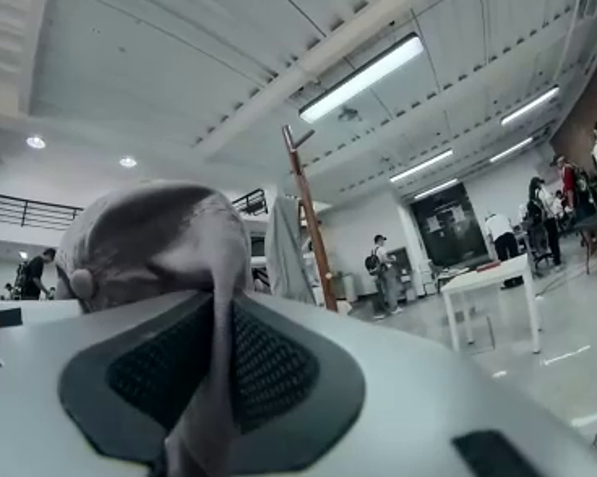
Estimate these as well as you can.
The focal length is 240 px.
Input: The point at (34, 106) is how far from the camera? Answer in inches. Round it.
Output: Around 45 inches.
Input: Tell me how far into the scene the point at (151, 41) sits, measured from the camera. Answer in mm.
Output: Around 1183 millimetres.
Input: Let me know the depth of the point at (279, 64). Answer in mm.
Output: Around 1832 millimetres.
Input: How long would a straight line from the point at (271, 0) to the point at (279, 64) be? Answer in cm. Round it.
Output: Around 64 centimetres.
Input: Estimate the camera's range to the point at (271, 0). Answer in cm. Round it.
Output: Around 120 centimetres.
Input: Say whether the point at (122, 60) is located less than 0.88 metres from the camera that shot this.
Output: Nope.
